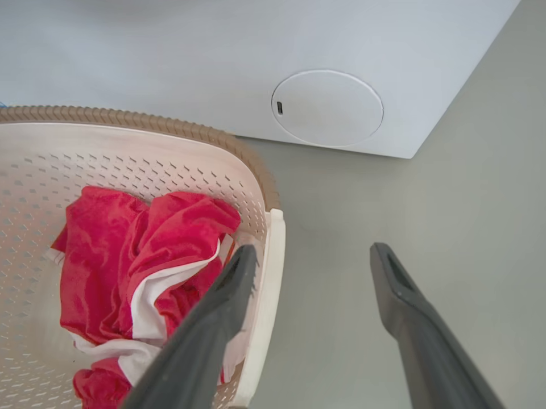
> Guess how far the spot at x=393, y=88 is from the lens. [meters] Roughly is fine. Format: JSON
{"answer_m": 0.20}
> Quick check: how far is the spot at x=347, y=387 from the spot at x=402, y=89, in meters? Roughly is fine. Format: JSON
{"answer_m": 0.28}
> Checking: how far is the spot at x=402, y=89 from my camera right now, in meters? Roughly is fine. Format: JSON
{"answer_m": 0.20}
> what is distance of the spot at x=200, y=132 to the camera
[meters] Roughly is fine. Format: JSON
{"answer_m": 0.21}
